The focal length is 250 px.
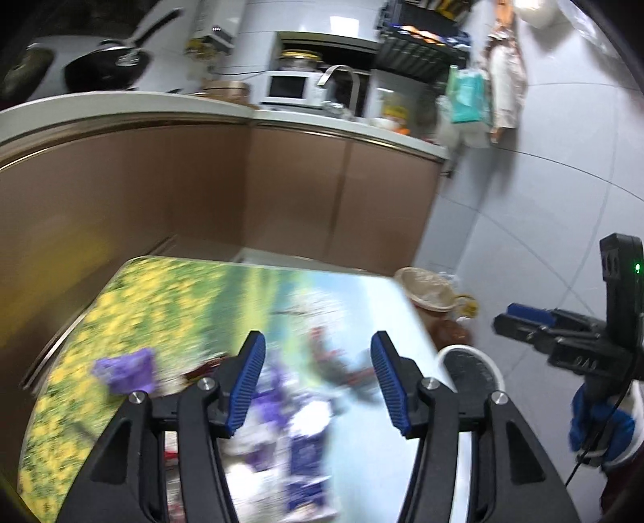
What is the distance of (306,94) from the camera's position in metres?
1.257

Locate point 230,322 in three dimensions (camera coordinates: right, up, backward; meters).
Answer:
(-0.130, -0.075, -0.343)

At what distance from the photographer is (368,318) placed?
401 mm

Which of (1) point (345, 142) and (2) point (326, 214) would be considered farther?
(2) point (326, 214)

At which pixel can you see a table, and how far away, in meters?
(370,297), 0.453 meters

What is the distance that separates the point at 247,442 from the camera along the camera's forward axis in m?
0.183

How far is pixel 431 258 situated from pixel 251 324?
2.999ft

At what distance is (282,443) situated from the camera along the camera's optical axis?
18.1 cm

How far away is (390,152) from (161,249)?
959 millimetres

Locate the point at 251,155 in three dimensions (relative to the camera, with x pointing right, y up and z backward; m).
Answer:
(-0.312, 0.535, -1.030)

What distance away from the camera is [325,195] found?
1102mm

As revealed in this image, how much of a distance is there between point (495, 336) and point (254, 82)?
1.885 m

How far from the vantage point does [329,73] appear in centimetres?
102.4

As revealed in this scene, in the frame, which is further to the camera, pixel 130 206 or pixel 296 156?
pixel 296 156

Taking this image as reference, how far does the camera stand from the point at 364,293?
460 mm

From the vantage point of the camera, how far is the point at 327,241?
1222 mm

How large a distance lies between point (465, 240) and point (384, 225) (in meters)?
0.392

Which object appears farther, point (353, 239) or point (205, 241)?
point (353, 239)
